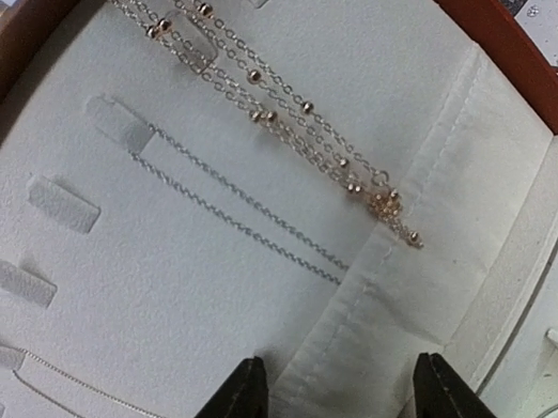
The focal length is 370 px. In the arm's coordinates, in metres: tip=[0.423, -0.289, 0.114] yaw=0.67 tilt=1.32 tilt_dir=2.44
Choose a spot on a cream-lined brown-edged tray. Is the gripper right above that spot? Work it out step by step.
Cream-lined brown-edged tray: at (167, 297)
Spot straight below the gripper: (384, 387)
Offset right in the image ≈ -0.022 m
Offset up in the image ≈ 0.011 m
Image right, in the arm's axes = (cos(yaw), sin(yaw)) = (cos(0.67), sin(0.67)) = (0.784, 0.621)
Image up, in the arm's axes = (-sin(yaw), cos(yaw)) = (-0.621, 0.784)
Move = offset right * image right + offset up * image up = -0.022 * (0.784, 0.621) + 0.011 * (-0.621, 0.784) = (-0.024, -0.005) m
Target = tip + move = (0.423, -0.289) + (-0.024, -0.005) = (0.399, -0.294) m
Length of the move = sqrt((-0.024)^2 + (-0.005)^2) = 0.025 m
Lined up (within 0.02 m)? 0.025 >= 0.02, so no
